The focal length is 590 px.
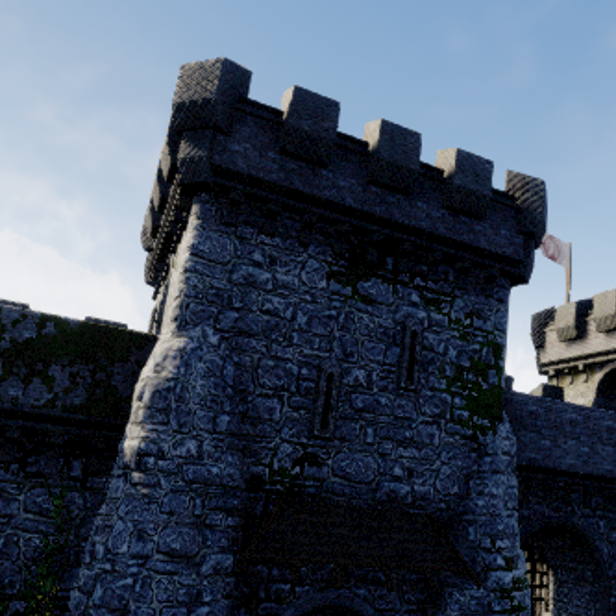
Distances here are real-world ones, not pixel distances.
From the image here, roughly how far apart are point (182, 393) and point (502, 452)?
9374 millimetres

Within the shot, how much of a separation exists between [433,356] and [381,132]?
6451mm

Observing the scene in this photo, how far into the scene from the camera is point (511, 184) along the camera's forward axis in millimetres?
18733

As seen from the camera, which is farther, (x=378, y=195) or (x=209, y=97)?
(x=378, y=195)

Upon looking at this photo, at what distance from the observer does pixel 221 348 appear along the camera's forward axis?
48.3 ft

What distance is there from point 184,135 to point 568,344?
2150 centimetres

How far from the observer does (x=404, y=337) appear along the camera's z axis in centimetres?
1650

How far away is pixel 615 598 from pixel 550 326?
13.8 meters

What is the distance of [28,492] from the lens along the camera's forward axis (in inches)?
614

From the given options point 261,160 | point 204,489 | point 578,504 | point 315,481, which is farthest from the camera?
point 578,504

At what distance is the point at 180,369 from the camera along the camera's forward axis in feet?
45.7

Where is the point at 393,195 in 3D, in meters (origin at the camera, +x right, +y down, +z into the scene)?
(2.50, -3.20, 16.92)

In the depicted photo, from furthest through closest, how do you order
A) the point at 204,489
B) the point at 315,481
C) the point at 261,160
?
the point at 261,160
the point at 315,481
the point at 204,489

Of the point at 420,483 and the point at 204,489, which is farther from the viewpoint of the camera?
the point at 420,483

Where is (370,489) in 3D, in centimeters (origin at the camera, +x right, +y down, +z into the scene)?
(171, 478, 1525)

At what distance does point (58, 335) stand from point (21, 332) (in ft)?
2.77

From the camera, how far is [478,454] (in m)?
16.5

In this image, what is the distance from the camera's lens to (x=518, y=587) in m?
15.5

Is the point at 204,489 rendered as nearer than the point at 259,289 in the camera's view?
Yes

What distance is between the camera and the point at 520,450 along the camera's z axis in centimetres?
2030

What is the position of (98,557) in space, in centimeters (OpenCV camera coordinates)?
(-434, 528, 1272)

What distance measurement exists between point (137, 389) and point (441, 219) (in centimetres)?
960

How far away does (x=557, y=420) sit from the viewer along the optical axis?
21.1 metres
